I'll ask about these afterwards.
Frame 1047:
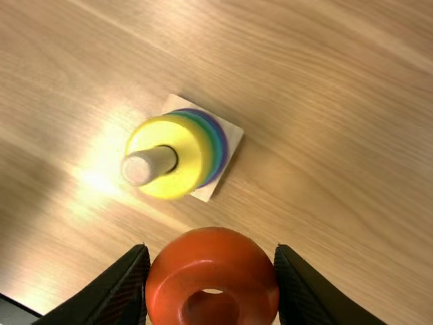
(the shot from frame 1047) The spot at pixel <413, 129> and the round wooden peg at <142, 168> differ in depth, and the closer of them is the round wooden peg at <142, 168>.
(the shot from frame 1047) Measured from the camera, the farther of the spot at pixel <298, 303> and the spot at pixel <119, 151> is the spot at pixel <119, 151>.
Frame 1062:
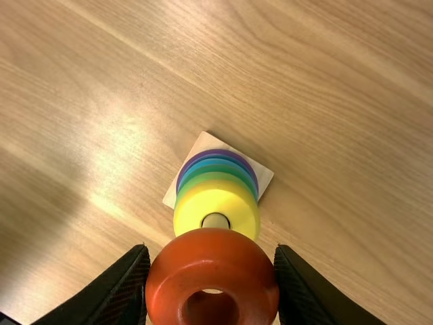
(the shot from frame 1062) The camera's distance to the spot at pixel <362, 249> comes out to 283 millimetres.
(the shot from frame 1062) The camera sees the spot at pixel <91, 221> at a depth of 290 millimetres.
